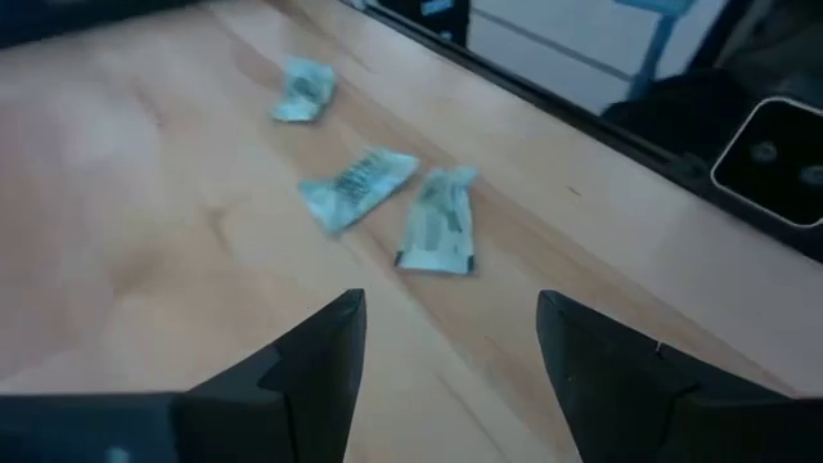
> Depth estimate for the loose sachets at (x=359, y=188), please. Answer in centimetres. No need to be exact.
19 cm
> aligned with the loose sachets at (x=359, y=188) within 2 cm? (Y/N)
N
